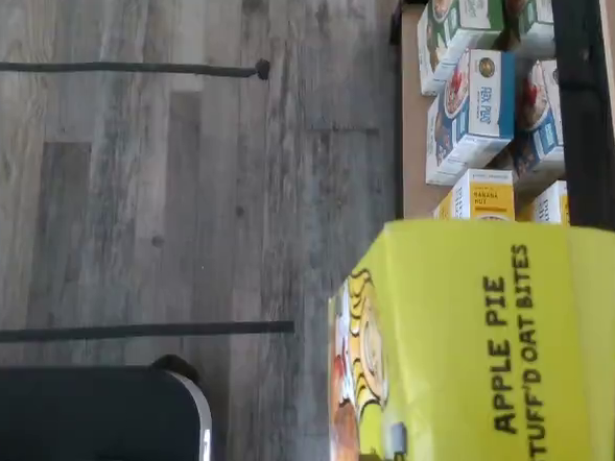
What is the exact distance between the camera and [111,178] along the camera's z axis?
43.03 inches

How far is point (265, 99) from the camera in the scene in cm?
113.7

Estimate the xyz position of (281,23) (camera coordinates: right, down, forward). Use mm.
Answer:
(-48, -384, 1179)

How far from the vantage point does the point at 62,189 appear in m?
1.09

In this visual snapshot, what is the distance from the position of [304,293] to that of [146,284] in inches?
10.26

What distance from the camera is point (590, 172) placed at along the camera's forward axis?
371 millimetres

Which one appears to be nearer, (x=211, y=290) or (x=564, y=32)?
(x=564, y=32)

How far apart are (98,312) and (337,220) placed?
0.42m

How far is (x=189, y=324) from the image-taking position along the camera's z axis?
3.369 feet

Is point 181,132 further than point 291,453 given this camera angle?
Yes

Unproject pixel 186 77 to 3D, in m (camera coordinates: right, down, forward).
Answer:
(-0.218, -0.275, 1.146)

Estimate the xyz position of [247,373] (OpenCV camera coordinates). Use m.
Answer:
(-0.095, 0.230, 1.008)

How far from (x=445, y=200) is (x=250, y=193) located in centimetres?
34.5

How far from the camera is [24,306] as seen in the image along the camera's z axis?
3.384 ft

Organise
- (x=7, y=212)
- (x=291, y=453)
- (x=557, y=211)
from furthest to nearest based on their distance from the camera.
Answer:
(x=7, y=212) > (x=291, y=453) > (x=557, y=211)

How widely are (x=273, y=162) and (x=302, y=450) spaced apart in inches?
18.98

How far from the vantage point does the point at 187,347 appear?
40.06 inches

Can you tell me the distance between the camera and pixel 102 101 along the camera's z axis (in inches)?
44.59

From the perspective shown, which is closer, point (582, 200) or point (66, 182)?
point (582, 200)

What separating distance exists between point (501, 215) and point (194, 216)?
520 millimetres

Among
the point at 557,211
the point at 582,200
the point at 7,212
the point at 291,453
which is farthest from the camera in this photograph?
the point at 7,212

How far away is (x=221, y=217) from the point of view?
1.08 metres

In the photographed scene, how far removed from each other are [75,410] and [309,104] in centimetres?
67.5
